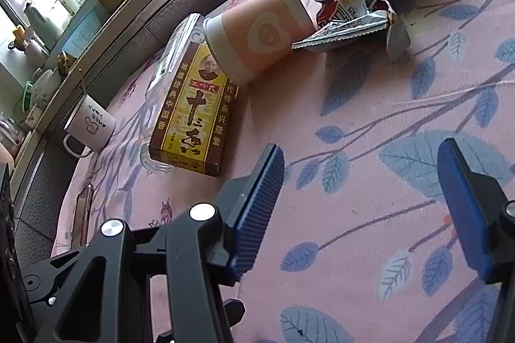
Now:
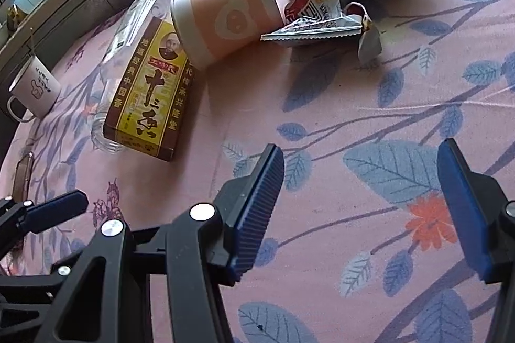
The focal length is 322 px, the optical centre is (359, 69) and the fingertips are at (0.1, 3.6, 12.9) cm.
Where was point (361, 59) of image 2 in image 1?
[391, 54]
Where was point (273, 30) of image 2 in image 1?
[304, 38]
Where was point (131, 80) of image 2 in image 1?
[173, 103]
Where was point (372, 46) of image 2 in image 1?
[400, 39]
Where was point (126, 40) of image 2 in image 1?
[168, 67]
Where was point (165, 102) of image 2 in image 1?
[208, 120]
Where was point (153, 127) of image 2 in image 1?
[197, 145]
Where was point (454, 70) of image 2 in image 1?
[486, 51]
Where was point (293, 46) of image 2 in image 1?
[326, 50]
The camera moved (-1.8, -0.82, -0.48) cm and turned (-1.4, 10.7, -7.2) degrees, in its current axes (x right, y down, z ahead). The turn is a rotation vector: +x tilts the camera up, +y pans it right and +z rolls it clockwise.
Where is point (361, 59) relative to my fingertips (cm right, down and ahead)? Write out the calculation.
In image 1: (391, 54)
Lens distortion: small
Corrected for the turn = (391, 54) rotated by (1.4, -10.7, 7.2) degrees = (333, 46)
Shift in x = 333 - 361 = -28 px
Pixels from centre = 333 - 359 = -26 px
Depth = (focal length · move right - pixels from centre · move ahead) / shift = (322 · (-1.8) - (-26) · (-0.48)) / (-28) = (-579.6 - 12.48) / (-28) = -592.08 / (-28) = 21.1 cm
Right of the camera = (x - centre x) · depth / focal length = (361 - 359) · 21.1 / 322 = 0.1 cm
Down from the camera = (y - centre y) · depth / focal length = (59 - 69) · 21.1 / 322 = -0.7 cm
Offset = (right, down, depth) - fingertips = (0.1, -0.7, 21.1) - (0.1, 3.6, 12.9) = (0.0, -4.3, 8.2) cm
Between the fingers? no
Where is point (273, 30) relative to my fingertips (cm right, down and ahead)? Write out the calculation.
In image 1: (304, 38)
Lens distortion: too large to triangulate
Depth ≈ 26.0 cm
Right of the camera ≈ -7.2 cm
Down from the camera ≈ -3.2 cm
Offset = (right, down, depth) - fingertips = (-7.2, -3.2, 26.0) - (0.1, 3.6, 12.9) = (-7.3, -6.8, 13.1) cm
Between the fingers? no
